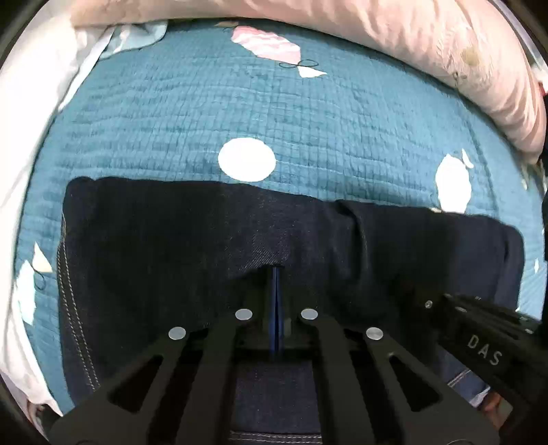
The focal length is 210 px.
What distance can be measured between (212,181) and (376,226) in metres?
0.127

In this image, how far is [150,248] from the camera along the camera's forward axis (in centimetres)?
13.2

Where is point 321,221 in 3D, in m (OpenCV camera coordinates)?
(0.033, 0.000, 0.144)

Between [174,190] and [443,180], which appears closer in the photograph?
[174,190]

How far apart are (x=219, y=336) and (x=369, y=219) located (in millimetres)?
130

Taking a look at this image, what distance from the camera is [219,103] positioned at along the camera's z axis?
0.580 feet

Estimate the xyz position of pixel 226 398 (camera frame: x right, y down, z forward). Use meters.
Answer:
(-0.013, 0.051, 0.043)

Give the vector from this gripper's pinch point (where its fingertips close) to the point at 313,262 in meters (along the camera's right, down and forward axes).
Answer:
(0.027, -0.008, 0.006)

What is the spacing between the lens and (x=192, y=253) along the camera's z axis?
13.4 cm

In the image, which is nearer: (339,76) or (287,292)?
(287,292)

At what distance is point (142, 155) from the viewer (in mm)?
158

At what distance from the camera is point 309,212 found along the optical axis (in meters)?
0.144

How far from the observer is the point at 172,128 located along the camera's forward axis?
16.7 centimetres

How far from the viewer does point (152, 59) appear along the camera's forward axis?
188 mm

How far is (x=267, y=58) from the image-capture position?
0.650 ft

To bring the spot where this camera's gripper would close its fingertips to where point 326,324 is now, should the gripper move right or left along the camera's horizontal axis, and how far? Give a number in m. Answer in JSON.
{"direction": "right", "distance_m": 0.021}

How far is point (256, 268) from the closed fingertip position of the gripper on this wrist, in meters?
0.012

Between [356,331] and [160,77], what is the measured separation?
295mm

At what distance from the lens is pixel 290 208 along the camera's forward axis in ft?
0.469

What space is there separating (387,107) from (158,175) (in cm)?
25.6

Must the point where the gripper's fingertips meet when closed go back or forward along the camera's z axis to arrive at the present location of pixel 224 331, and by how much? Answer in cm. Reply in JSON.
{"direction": "back", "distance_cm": 6.0}

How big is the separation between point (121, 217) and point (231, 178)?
96 mm

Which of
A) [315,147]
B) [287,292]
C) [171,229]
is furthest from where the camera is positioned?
[315,147]

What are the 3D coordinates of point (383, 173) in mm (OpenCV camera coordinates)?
(104, -46, 176)

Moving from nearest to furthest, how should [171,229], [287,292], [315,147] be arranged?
[287,292], [171,229], [315,147]

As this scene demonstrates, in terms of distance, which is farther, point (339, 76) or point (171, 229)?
point (339, 76)

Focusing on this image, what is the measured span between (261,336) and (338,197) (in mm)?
126
